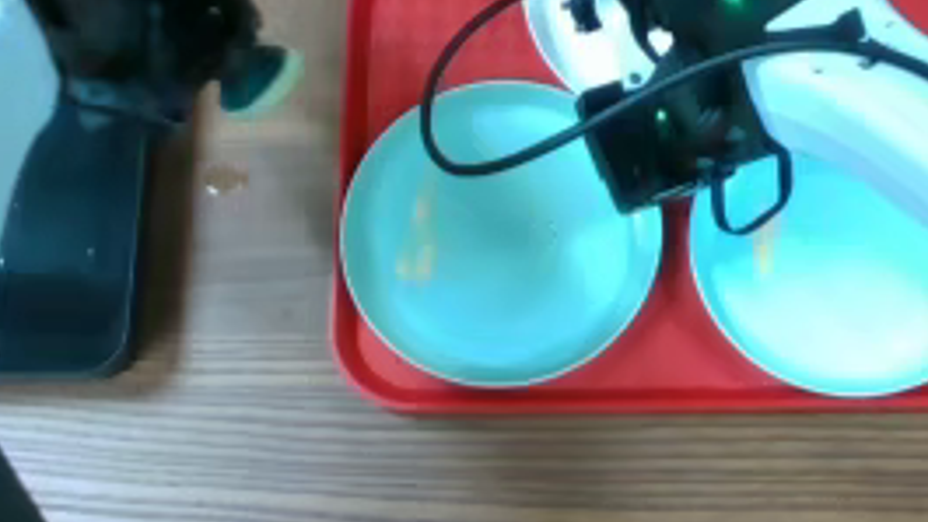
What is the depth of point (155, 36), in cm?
72.9
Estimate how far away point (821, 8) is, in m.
0.645
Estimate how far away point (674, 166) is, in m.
0.835
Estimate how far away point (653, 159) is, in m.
0.835
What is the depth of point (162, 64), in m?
0.750
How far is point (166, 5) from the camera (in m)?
0.736
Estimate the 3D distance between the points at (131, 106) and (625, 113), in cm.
24.6
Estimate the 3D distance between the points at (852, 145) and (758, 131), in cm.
7.2
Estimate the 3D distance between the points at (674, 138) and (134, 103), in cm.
26.2
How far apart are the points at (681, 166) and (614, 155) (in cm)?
3.5
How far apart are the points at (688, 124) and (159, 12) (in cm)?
25.6
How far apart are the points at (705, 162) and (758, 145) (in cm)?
4.3
